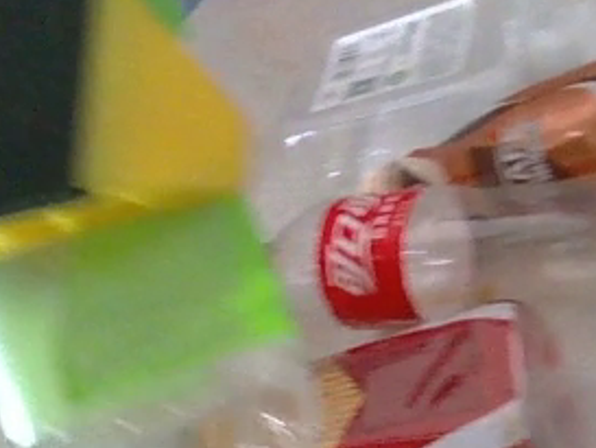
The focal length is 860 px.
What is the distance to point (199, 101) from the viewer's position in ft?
0.494

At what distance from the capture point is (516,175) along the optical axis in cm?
36.5

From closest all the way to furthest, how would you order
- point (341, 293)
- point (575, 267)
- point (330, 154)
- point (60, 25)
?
1. point (60, 25)
2. point (575, 267)
3. point (341, 293)
4. point (330, 154)

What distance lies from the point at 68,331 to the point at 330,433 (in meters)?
0.170

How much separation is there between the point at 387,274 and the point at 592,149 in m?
0.095

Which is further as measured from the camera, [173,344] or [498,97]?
[498,97]

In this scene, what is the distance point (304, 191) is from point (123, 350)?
1.217 ft

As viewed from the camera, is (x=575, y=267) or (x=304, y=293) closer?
(x=575, y=267)

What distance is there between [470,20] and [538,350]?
0.679ft

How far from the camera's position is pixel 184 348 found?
151mm

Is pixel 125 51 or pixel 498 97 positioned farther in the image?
pixel 498 97

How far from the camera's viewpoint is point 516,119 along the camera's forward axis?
368mm

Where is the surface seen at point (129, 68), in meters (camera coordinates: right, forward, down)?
(-0.026, 0.139, -0.024)

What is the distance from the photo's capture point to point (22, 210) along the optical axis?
0.423 ft

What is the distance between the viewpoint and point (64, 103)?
5.26 inches

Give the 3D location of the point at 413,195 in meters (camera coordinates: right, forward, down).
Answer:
(0.049, 0.365, -0.011)

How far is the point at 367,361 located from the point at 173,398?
0.555 ft

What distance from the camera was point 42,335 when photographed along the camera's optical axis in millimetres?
148

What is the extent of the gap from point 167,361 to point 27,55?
5.4 centimetres

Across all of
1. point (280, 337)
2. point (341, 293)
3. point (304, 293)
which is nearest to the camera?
point (280, 337)

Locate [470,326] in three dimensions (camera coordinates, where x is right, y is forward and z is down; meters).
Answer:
(0.060, 0.293, 0.036)

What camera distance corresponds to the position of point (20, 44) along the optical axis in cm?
13.4

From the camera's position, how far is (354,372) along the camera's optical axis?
1.017 feet
